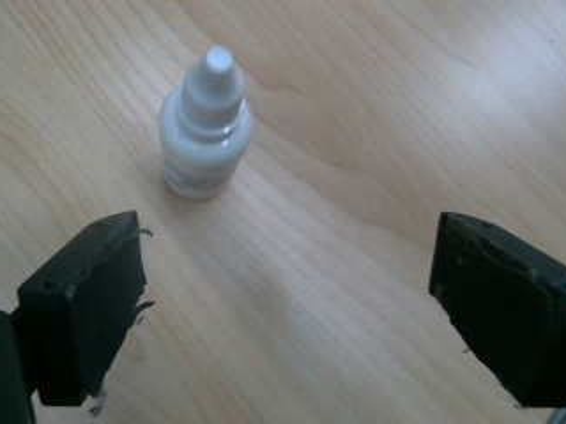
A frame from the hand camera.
Q: In this photo, does the spot at column 172, row 398 lie less than 20 cm from the point the shot was taken from? Return a boolean.
A: true
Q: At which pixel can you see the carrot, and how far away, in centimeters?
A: no carrot in view
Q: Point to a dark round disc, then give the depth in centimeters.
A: not in the image
Q: Locate a small dropper bottle and estimate the distance from the camera (centimeters).
A: column 204, row 124, 11.4 cm
